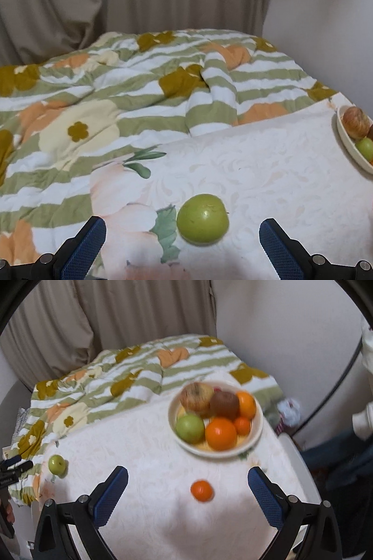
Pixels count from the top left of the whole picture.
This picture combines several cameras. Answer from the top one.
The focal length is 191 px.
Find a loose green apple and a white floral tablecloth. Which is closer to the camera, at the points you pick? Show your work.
Loose green apple: at (202, 219), depth ≈ 17.9 cm
White floral tablecloth: at (278, 177), depth ≈ 25.6 cm
Compare the depths: 17.9 < 25.6
Closer: loose green apple
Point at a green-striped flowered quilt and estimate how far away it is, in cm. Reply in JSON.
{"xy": [77, 115], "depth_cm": 51.4}
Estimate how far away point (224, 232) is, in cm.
18.9
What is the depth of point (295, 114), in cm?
35.2
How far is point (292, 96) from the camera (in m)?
0.579
